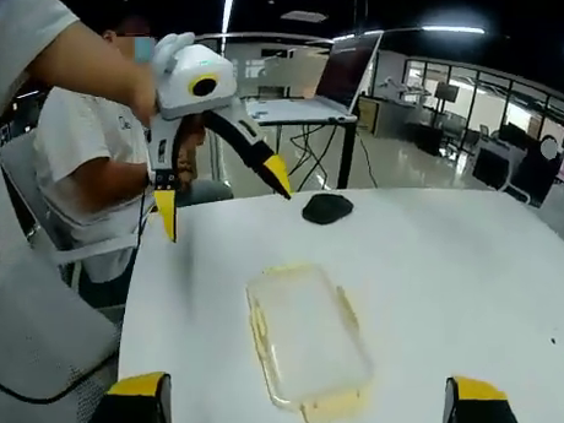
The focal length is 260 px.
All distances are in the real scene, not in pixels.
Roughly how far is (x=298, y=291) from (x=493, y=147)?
4.27 metres

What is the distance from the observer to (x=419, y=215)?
19.96 inches

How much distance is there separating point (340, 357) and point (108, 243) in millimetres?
606

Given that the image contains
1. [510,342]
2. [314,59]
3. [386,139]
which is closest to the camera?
[510,342]

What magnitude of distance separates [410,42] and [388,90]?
5.411 ft

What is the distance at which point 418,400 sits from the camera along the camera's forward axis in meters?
0.18

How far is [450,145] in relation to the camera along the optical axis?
13.858ft

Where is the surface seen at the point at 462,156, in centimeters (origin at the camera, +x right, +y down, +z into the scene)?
(334.3, -119.4, 394.9)

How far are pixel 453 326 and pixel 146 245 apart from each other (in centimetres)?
47.4

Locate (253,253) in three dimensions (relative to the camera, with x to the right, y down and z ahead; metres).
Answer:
(-0.043, 0.061, 0.376)

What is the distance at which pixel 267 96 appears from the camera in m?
5.18

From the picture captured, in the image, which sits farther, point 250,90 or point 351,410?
point 250,90

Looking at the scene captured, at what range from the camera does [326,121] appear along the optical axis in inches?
23.54

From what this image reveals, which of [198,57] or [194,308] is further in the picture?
[194,308]

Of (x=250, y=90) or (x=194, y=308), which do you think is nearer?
(x=194, y=308)

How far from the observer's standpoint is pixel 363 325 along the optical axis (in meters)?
0.27

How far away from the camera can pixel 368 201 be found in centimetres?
54.1

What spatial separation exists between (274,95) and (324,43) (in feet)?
5.48

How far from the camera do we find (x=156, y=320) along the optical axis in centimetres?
26.2

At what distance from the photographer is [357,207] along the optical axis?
510mm

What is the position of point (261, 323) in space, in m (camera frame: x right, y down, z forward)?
(-0.024, 0.122, 0.266)

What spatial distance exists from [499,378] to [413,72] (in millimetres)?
6564

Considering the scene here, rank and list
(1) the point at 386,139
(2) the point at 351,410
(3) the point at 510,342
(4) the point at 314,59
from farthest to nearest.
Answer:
(4) the point at 314,59
(1) the point at 386,139
(3) the point at 510,342
(2) the point at 351,410
